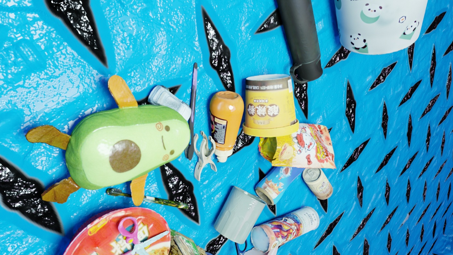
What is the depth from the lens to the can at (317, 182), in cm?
95.3
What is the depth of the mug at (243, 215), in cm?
75.5
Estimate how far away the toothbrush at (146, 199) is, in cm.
60.9
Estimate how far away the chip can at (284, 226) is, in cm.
89.9
